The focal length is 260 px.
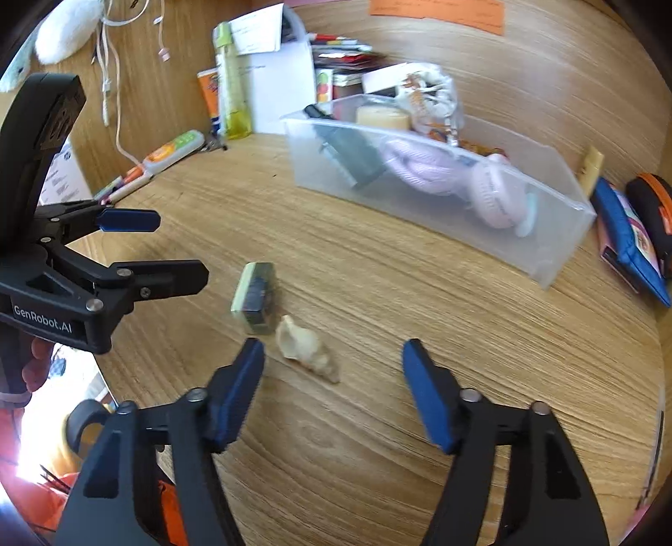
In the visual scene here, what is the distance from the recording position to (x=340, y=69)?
0.885 feet

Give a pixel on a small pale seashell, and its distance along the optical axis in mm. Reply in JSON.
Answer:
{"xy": [307, 347], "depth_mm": 120}

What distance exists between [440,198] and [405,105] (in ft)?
0.363

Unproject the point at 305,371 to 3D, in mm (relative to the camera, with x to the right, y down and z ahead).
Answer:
(-13, 47, 125)

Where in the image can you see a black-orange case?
[655, 206]

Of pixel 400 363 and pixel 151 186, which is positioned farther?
pixel 151 186

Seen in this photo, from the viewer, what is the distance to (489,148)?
219 millimetres

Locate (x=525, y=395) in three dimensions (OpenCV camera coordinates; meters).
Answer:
(0.110, 0.066, 0.106)

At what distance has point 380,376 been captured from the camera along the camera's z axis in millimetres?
123

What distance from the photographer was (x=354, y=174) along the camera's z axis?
0.201 m

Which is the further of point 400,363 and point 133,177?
point 133,177

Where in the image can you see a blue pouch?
(630, 240)

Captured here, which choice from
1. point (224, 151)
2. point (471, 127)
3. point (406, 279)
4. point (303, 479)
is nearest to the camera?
point (303, 479)

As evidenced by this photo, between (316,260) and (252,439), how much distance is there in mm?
120

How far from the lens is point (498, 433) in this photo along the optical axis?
57 millimetres

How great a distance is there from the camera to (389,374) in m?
0.123

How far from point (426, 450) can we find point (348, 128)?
8.09 inches

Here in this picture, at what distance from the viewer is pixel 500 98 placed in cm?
24.8

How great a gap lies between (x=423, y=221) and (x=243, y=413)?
0.183 m

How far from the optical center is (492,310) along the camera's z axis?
14.6 centimetres
